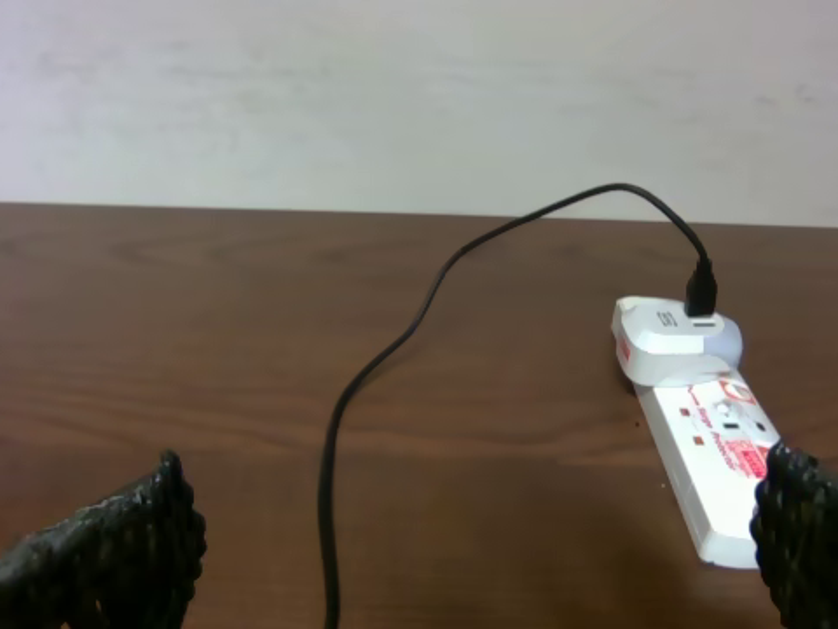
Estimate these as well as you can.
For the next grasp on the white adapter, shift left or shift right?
right
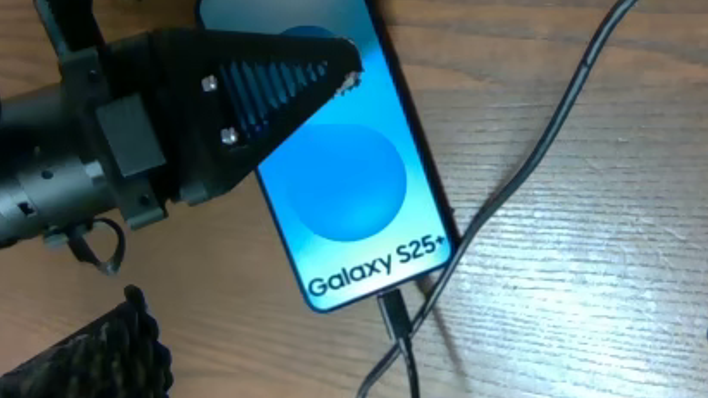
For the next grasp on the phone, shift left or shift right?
left
